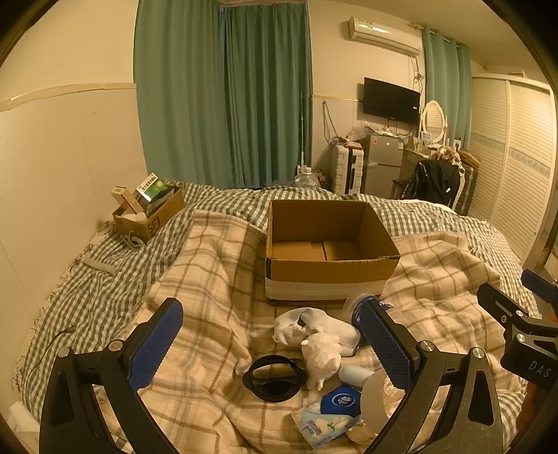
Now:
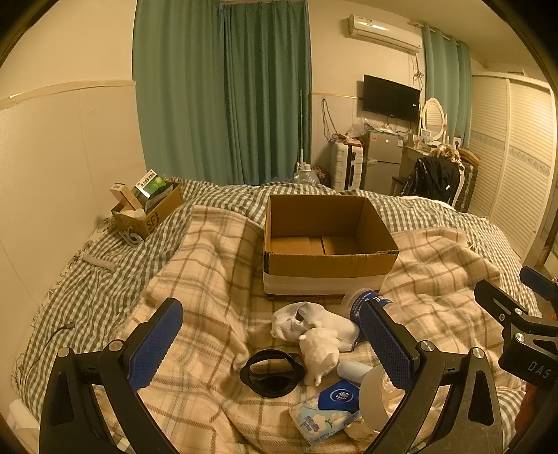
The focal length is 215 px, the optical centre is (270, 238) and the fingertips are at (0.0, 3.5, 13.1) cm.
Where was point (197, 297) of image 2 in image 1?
[199, 302]
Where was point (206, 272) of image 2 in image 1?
[209, 277]
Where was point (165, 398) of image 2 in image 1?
[168, 403]
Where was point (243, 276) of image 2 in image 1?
[245, 281]
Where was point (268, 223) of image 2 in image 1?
[270, 228]
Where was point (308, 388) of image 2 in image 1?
[311, 393]
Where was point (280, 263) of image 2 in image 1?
[282, 269]
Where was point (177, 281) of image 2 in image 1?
[179, 286]
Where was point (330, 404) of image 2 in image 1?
[332, 408]
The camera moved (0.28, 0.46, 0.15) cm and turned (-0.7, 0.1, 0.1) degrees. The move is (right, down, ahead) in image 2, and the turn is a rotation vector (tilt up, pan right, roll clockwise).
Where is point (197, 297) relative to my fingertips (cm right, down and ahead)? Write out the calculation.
In image 1: (199, 302)
Lens distortion: small
Without the rotation = (199, 302) rotated by (0.7, -0.1, -0.1) degrees = (199, 299)
Shift in x = 199 − 197 = 2 px, too small to triangulate
Depth ≈ 29.1 cm
Right of the camera ≈ -10.6 cm
Down from the camera ≈ 8.5 cm
Offset = (right, down, depth) − fingertips = (-10.6, 8.5, 29.1) − (0.0, 3.5, 13.1) = (-10.6, 5.0, 16.0) cm
Between the fingers? no
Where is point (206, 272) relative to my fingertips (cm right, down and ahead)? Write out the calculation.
In image 1: (209, 277)
Lens distortion: small
Without the rotation = (209, 277) rotated by (0.7, -0.1, -0.1) degrees = (209, 274)
Shift in x = 209 − 206 = 3 px, too small to triangulate
Depth ≈ 34.7 cm
Right of the camera ≈ -10.7 cm
Down from the camera ≈ 5.7 cm
Offset = (right, down, depth) − fingertips = (-10.7, 5.7, 34.7) − (0.0, 3.5, 13.1) = (-10.7, 2.2, 21.6) cm
Between the fingers? no
